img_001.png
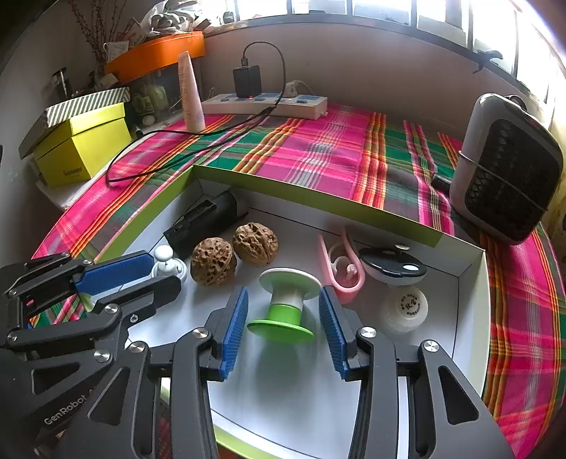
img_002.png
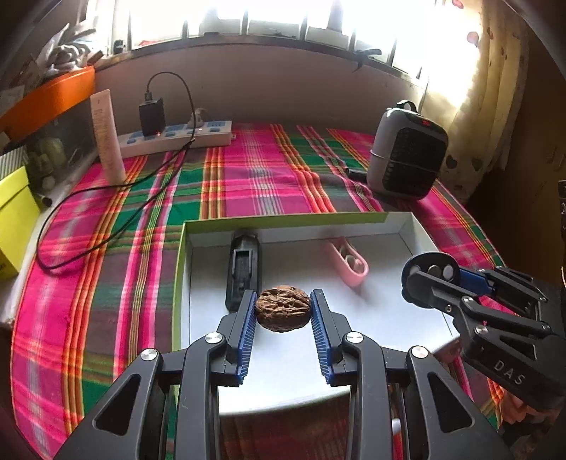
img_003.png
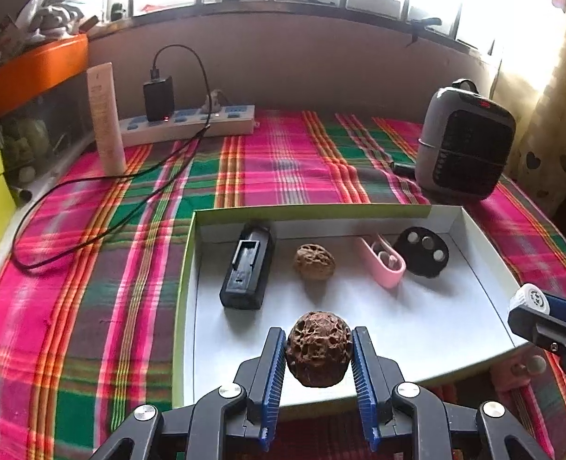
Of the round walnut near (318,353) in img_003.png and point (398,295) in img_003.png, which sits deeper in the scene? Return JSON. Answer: {"estimate": "point (398,295) in img_003.png"}
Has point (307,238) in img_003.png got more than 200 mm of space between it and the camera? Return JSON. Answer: {"estimate": true}
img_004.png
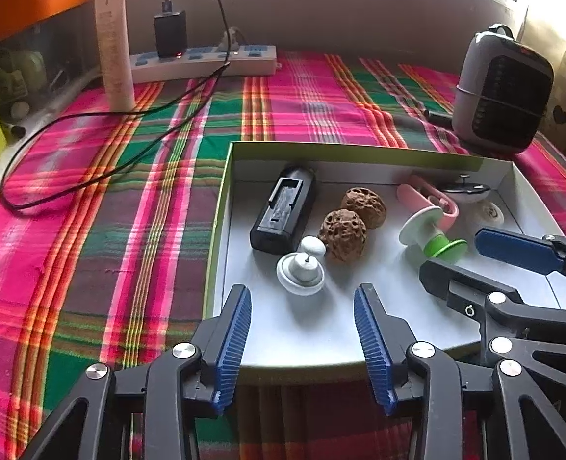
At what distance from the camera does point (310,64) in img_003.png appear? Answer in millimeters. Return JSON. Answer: {"estimate_mm": 498}
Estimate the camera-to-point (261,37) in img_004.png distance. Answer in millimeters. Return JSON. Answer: {"estimate_mm": 466}
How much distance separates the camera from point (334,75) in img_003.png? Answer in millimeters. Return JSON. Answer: {"estimate_mm": 516}
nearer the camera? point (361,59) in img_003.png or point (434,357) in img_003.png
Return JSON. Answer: {"estimate": "point (434,357) in img_003.png"}
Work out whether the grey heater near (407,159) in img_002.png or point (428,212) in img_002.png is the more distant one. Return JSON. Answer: {"estimate": "point (428,212) in img_002.png"}
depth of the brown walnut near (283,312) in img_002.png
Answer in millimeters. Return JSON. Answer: {"estimate_mm": 103}
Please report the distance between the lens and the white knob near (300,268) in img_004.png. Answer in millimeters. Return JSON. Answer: {"estimate_mm": 150}
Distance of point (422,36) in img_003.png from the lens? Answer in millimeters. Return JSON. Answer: {"estimate_mm": 467}
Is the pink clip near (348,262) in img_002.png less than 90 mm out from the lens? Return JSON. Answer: {"estimate": false}
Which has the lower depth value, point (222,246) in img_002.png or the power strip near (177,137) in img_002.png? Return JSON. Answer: {"estimate": "point (222,246) in img_002.png"}
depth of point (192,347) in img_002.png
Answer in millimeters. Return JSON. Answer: {"estimate_mm": 71}
